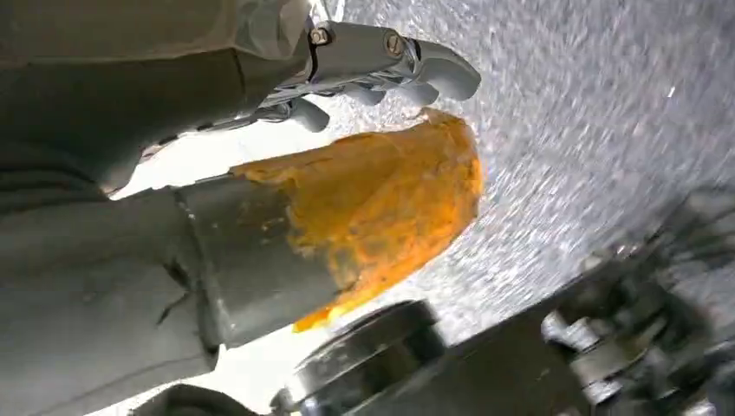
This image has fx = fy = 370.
Checking: how far is the spot at (567, 124) from my camera right now, in m? Round it.
Answer: 0.52
Range to the spot at (590, 134), in m? Round it.
Answer: 0.50
I need to know if the spot at (690, 30) is closer than 0.64 m to the camera. Answer yes or no.
Answer: Yes
